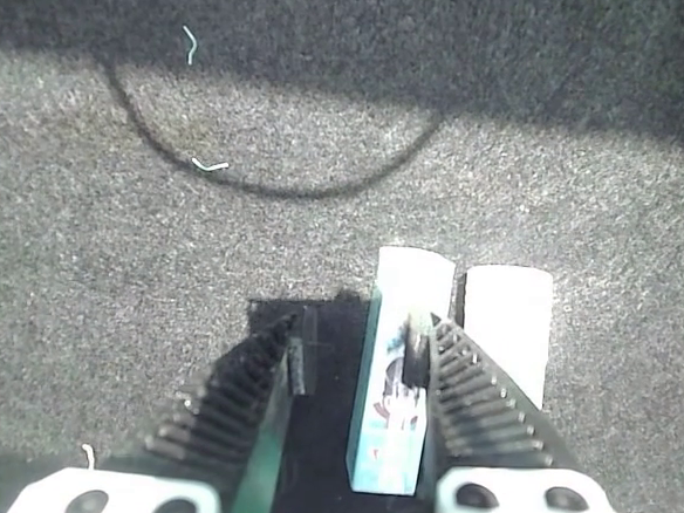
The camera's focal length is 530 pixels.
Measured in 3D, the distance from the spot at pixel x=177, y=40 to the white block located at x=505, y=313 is 4 inches.
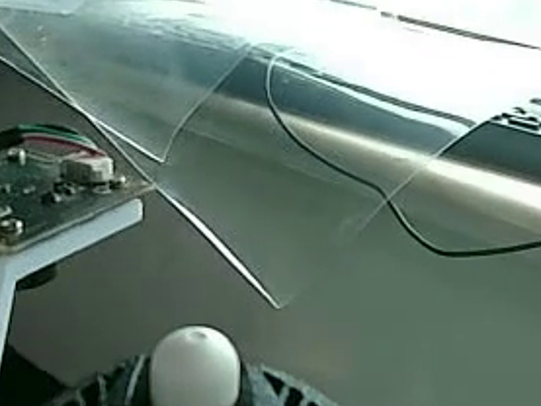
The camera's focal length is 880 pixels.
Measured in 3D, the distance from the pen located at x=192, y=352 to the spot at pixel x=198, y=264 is 19 inches.
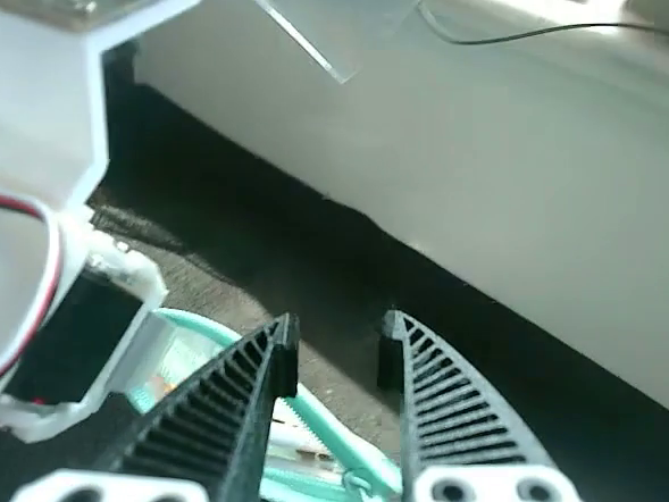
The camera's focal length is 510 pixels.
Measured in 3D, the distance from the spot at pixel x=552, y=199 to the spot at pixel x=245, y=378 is 15 inches.
